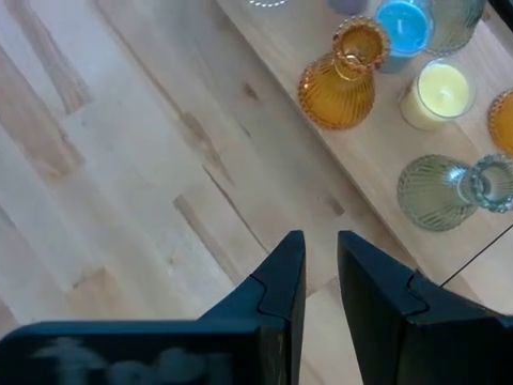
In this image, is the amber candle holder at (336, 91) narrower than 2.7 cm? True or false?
false
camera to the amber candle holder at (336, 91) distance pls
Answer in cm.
27.4 cm from the camera.
